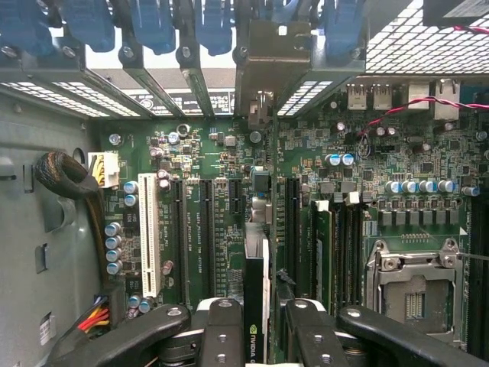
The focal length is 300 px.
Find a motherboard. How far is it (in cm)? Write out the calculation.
Pixel: (359, 206)
Opposite edges: (106, 239), (471, 212)
Span in pixels = √((471 - 106)² + (239 - 212)²) = 366 px
Actual span ≈ 27.2 cm
Distance = focal length × actual span / span in pixels = 300 × 27.2 / 366 = 22.3 cm
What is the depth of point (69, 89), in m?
0.132
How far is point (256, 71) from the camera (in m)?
0.109
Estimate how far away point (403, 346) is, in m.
0.083
